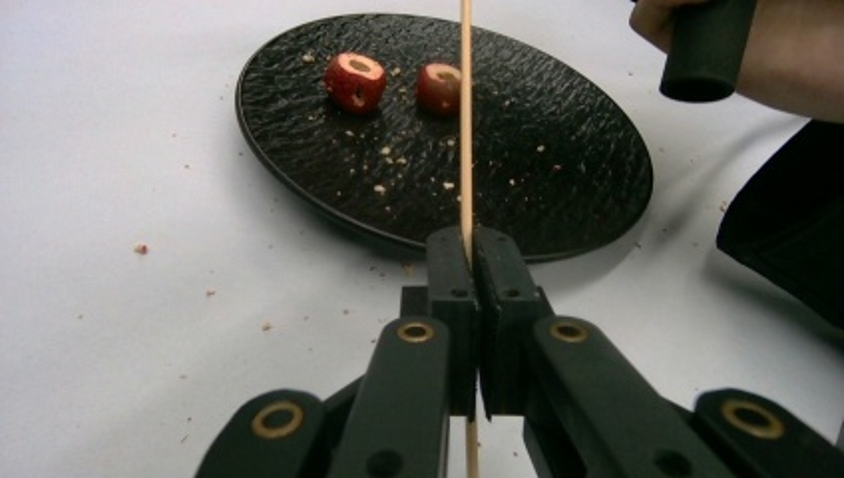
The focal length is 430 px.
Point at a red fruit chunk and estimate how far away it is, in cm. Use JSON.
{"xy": [355, 78], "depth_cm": 20.6}
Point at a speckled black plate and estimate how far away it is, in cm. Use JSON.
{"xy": [564, 174], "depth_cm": 21.7}
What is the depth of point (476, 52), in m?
0.28
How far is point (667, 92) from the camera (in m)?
0.16
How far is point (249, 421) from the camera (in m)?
0.06
